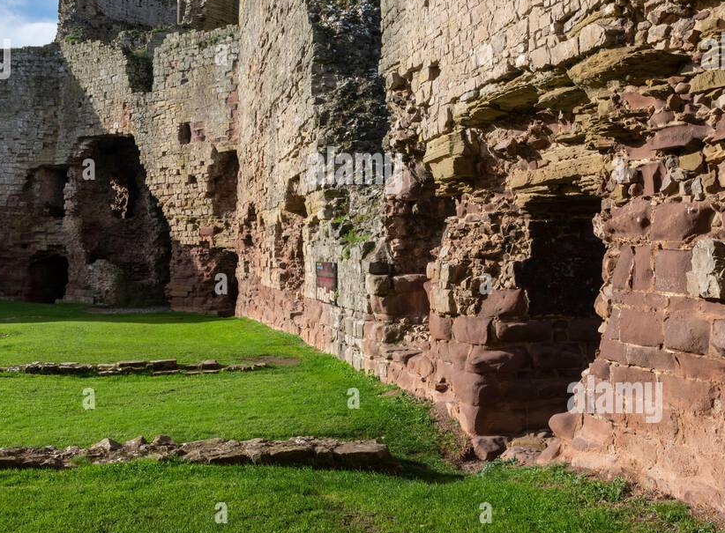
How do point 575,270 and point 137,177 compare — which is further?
point 137,177

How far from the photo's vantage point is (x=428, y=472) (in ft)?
21.5

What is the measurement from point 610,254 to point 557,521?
76.1 inches

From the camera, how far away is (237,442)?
6634mm

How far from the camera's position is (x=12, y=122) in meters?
27.1

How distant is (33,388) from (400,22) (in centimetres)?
621

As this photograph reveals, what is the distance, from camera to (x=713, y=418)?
465cm

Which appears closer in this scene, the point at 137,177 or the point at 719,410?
the point at 719,410

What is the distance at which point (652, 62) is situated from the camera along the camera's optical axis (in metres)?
5.11

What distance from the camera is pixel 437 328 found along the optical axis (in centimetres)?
856

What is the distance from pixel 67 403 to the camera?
8734 millimetres

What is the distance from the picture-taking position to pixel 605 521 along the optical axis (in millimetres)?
4786

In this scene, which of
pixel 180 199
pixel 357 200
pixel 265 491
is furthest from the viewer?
pixel 180 199

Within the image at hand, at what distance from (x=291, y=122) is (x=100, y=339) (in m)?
5.15

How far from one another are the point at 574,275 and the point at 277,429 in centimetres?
316

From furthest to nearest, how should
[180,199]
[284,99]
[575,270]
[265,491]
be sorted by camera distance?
1. [180,199]
2. [284,99]
3. [575,270]
4. [265,491]

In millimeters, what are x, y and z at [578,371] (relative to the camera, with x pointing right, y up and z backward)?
(2037, -984, -7651)

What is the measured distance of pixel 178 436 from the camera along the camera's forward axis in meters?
7.26

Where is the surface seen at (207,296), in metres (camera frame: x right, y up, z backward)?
(-4.41, -0.84, -22.81)

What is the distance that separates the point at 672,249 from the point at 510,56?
2482mm

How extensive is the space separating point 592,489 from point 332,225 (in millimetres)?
7396

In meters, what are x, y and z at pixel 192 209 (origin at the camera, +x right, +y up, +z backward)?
(-5.00, 1.70, -23.41)

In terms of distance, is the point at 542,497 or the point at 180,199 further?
the point at 180,199
